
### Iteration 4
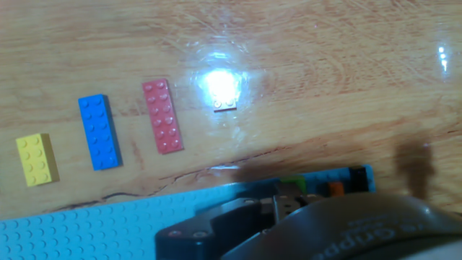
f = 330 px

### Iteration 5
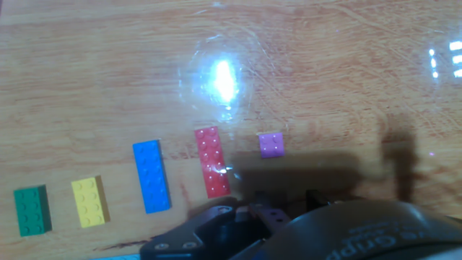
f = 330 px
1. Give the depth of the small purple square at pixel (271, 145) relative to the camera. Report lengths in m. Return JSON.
{"value_m": 0.227}
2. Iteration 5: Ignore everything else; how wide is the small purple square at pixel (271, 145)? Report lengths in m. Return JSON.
{"value_m": 0.016}
